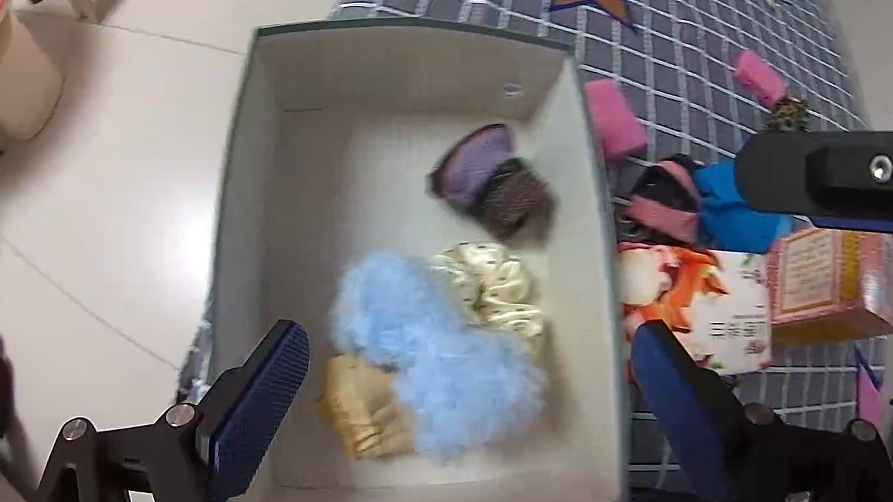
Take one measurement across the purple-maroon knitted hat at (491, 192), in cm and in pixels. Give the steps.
Actual size ≈ 5.9 cm
Endpoints: (458, 213), (531, 167)
Size in the image = √((531 - 458)² + (213 - 167)²) = 86 px
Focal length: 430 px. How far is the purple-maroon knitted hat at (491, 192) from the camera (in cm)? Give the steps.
Depth = focal length × actual size / size in the image = 430 × 5.9 / 86 = 29.5 cm
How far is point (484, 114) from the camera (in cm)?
33.0
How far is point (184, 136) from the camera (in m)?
0.834
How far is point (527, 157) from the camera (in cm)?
32.8
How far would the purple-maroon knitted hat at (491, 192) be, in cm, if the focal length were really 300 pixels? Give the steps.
Depth = focal length × actual size / size in the image = 300 × 5.9 / 86 = 20.6 cm
